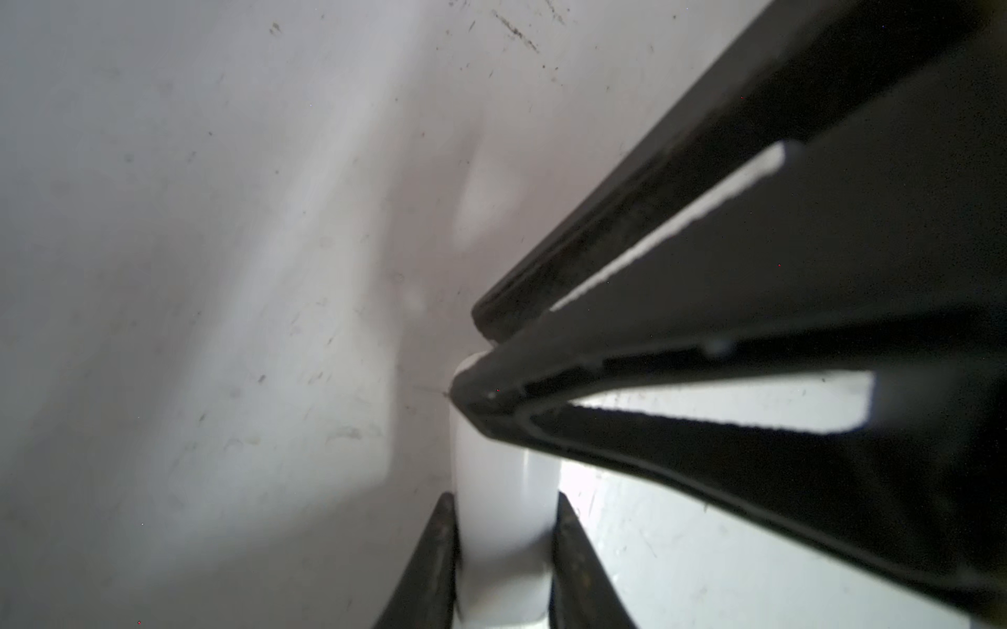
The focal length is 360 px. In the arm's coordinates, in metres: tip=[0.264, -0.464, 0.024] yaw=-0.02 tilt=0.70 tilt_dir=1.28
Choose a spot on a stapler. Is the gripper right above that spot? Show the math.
Stapler: at (501, 561)
Spot straight below the gripper: (498, 511)
Gap right in the picture ≈ -0.003 m
Gap up in the picture ≈ -0.006 m
Picture right, in the arm's axes = (cos(yaw), sin(yaw)) = (cos(-0.02), sin(-0.02)) = (1.000, -0.020)
Picture up, in the arm's axes = (-sin(yaw), cos(yaw)) = (0.020, 1.000)
Move = gap right × picture right + gap up × picture up = -0.003 × (1.000, -0.020) + (-0.006) × (0.020, 1.000) = (-0.003, -0.006) m
Target = tip + move = (0.264, -0.464) + (-0.003, -0.006) = (0.261, -0.470) m
Length of the move = √((-0.003)² + (-0.006)²) = 0.007 m
Lined up (within 0.02 m)? 0.007 < 0.02, so yes
